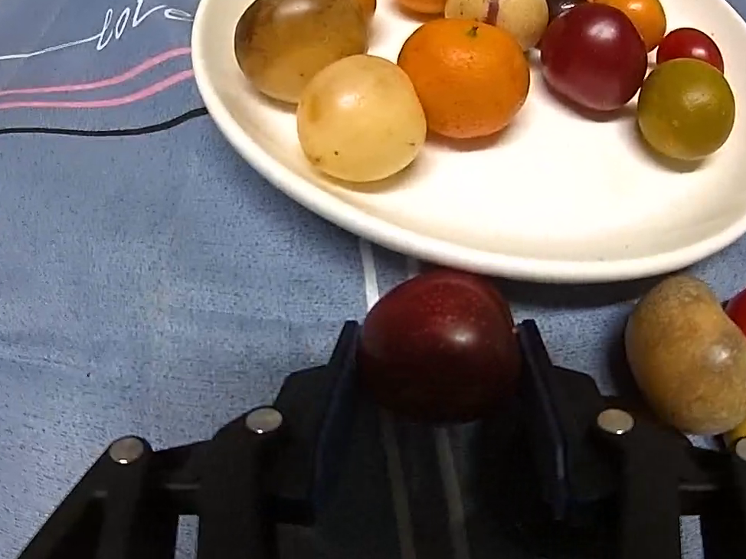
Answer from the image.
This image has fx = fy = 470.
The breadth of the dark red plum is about 3.4 cm.
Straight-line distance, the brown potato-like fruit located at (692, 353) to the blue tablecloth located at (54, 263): 19.4 cm.
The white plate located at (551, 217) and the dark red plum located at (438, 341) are 7.1 cm apart.
